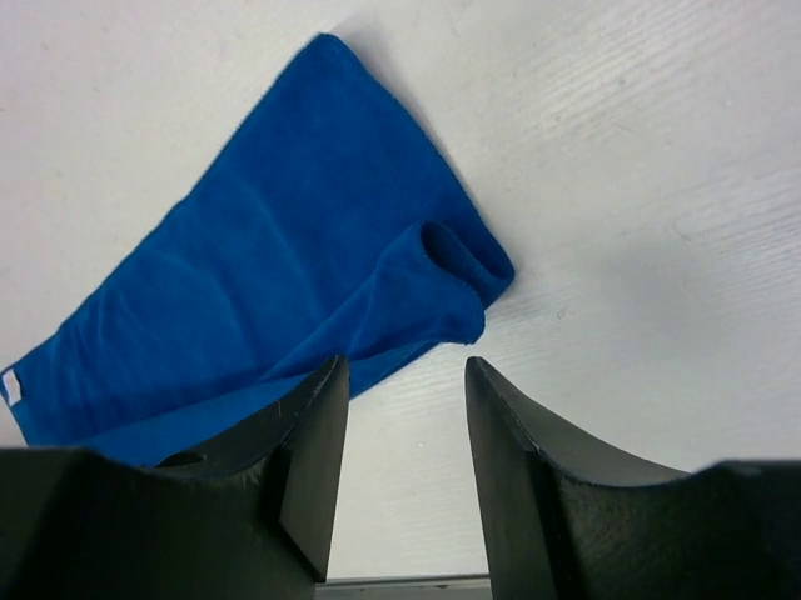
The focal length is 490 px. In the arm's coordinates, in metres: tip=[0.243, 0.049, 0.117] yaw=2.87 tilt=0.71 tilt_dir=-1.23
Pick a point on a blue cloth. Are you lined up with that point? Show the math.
Blue cloth: pixel (329, 236)
Going straight down, the gripper lands at: (503, 285)
Offset right in the picture ≈ -0.103 m
Offset up in the picture ≈ 0.016 m
Picture right, in the arm's axes = (cos(yaw), sin(yaw)) = (cos(2.87), sin(2.87)) = (-0.963, 0.268)
Picture up, in the arm's axes = (-sin(yaw), cos(yaw)) = (-0.268, -0.963)
Move = offset right * picture right + offset up * picture up = -0.103 * (-0.963, 0.268) + 0.016 * (-0.268, -0.963) = (0.095, -0.043) m
Target = tip + move = (0.243, 0.049) + (0.095, -0.043) = (0.338, 0.006) m
Distance to move = sqrt(0.095^2 + (-0.043)^2) = 0.104 m
Lined up (within 0.02 m)? 0.104 >= 0.02, so no
